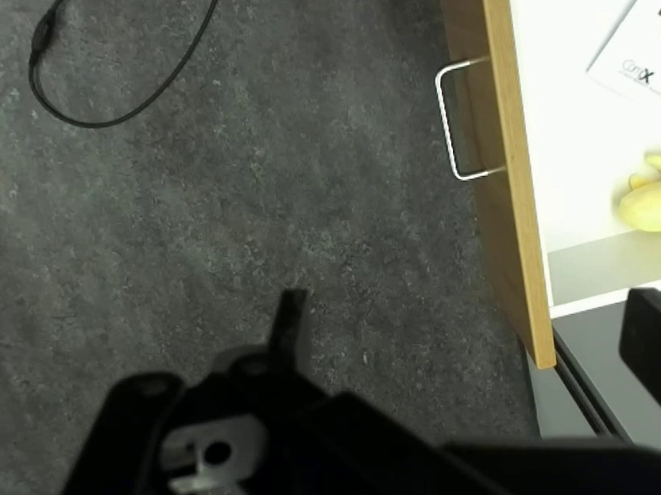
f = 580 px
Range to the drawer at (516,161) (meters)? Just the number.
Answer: 0.44
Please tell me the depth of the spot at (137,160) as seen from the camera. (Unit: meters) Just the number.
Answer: 1.37
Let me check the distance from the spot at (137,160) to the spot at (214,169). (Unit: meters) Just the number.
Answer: 0.17
